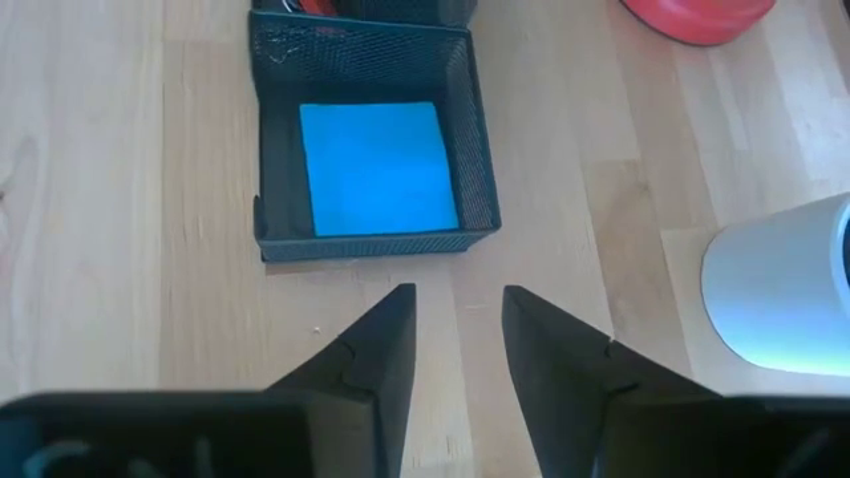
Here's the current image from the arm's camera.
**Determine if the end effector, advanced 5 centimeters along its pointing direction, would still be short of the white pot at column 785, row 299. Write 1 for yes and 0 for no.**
1

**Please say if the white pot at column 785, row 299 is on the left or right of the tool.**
Right, judging by the image.

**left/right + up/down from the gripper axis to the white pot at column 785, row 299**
Go 17.9 centimeters to the right and 5.2 centimeters down.

